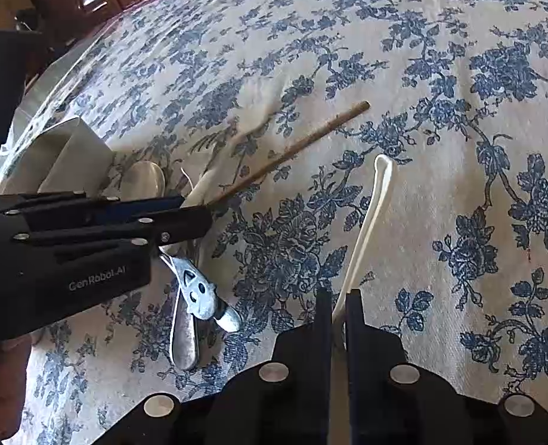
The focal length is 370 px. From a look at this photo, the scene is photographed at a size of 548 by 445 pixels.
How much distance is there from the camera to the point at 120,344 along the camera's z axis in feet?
0.697

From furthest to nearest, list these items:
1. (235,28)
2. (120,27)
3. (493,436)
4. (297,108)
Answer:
1. (120,27)
2. (235,28)
3. (297,108)
4. (493,436)

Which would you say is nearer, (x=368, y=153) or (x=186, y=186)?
(x=368, y=153)

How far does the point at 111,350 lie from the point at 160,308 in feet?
0.158

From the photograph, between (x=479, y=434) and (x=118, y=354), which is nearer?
(x=479, y=434)

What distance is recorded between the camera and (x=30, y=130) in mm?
593

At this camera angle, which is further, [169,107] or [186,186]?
[169,107]

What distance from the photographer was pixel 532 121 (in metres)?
0.167

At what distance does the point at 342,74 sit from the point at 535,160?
15.5 cm

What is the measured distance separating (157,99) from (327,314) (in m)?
0.334

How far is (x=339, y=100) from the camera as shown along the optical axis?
0.795 ft

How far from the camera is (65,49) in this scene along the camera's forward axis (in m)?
1.568

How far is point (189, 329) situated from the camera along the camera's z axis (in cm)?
19.2

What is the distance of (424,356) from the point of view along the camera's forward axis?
13.6cm

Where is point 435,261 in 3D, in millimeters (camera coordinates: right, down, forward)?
(73, 19, 156)

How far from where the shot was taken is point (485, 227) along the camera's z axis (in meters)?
0.152

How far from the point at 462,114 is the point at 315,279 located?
129mm

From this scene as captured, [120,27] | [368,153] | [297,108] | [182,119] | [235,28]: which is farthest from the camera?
[120,27]

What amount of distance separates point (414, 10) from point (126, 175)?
29.7cm

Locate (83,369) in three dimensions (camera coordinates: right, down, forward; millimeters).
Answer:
(-136, 100, 216)

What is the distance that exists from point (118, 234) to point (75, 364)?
5.61 inches

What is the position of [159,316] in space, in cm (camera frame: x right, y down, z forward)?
(-7.0, 5.6, 21.0)

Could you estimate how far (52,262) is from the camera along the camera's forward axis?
11.2 centimetres
